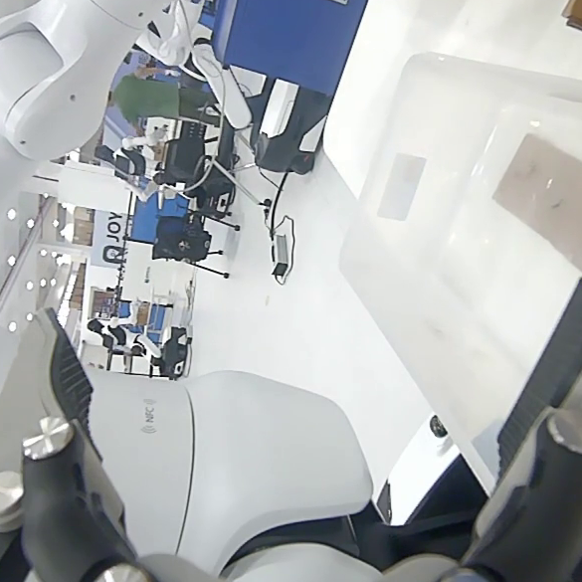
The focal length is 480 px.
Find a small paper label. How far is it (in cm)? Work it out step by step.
Location: (397, 186)
Opposite edges: (391, 218), (411, 155)
Apparent size = √((411 − 391)² + (218 − 155)²) = 66 px
True size ≈ 5.7 cm
Depth = focal length × true size ÷ apparent size = 480 × 5.7 ÷ 66 = 41.5 cm
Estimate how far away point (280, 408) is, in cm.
49.9
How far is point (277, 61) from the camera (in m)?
1.405
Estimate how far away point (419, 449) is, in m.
0.977
